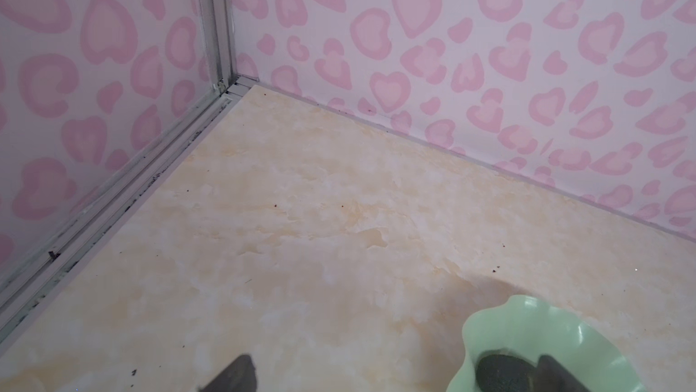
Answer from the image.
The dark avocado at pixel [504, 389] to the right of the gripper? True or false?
True.
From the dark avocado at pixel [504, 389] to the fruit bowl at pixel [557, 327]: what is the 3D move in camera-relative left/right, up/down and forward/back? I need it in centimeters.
right: 7.6, up: 3.5, forward: 4.8
